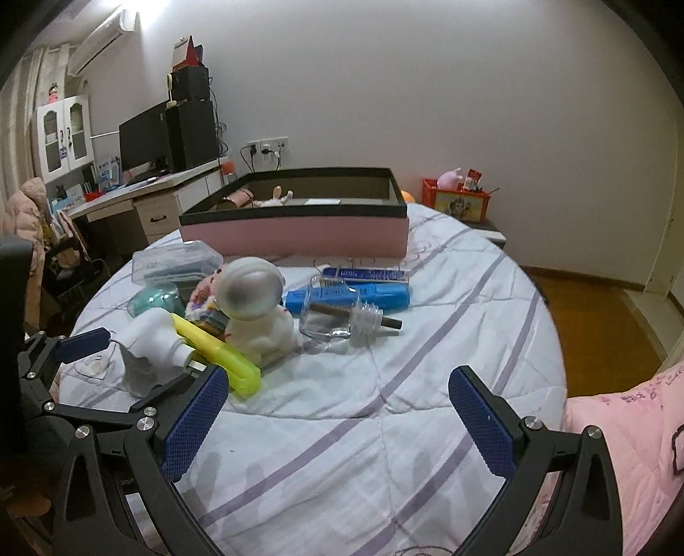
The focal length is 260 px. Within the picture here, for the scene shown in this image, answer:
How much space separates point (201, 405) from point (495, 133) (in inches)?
63.32

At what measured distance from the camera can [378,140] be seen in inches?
47.05

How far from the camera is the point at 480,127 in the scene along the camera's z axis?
104.7cm

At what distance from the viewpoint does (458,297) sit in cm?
21.7

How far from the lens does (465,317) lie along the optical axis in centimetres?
19.7

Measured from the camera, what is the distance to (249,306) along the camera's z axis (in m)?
0.157

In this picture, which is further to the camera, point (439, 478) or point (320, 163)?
point (320, 163)

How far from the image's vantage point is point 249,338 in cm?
16.4

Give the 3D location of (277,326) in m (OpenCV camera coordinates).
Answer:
(-0.040, 0.022, 0.174)

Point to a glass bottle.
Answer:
[342, 321]

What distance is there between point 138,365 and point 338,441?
141 mm

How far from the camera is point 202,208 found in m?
0.332

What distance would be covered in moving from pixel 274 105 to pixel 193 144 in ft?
1.550

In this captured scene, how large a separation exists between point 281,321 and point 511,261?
0.276m

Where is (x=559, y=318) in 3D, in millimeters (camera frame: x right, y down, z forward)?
(1310, 146, 1131)

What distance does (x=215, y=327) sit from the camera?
177 millimetres
